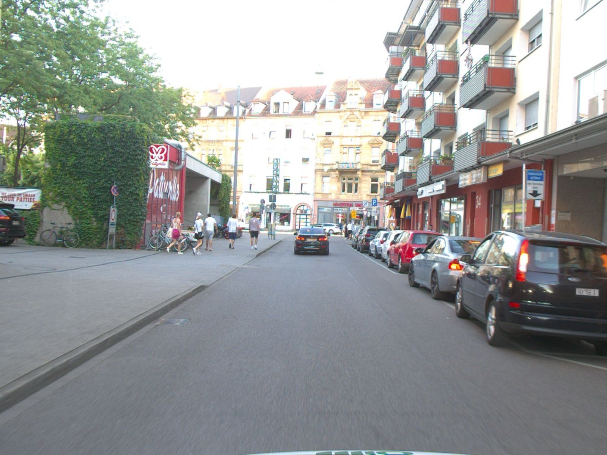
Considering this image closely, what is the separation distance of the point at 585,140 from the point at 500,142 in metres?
7.26

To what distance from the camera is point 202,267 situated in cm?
2011

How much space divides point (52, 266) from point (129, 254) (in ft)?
24.4

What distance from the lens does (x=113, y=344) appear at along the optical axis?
7.78 meters

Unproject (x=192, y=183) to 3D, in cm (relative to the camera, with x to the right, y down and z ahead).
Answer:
(-806, -305, 4517)

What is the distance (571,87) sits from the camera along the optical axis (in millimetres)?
19138

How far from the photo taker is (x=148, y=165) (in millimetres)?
27291

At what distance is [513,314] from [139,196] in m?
21.3

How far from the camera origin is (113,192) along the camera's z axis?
26531 mm

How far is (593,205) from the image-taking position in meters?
19.8

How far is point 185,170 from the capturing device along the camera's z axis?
36.5m

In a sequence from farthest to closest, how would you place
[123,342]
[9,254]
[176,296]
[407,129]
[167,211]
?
[407,129] > [167,211] > [9,254] > [176,296] > [123,342]

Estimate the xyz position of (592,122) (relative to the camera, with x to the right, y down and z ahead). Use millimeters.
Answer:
(6949, -2412, 14410)

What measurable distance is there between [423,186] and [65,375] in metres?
32.7

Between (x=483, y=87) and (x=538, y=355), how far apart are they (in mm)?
18260

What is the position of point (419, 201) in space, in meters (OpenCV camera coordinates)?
(8.55, -1.85, 44.99)

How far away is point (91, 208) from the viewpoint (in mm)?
26814

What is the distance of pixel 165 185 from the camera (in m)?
32.0

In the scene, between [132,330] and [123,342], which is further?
[132,330]

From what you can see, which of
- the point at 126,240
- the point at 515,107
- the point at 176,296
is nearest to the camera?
the point at 176,296

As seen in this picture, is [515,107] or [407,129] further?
[407,129]

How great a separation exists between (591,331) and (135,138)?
22.4 m
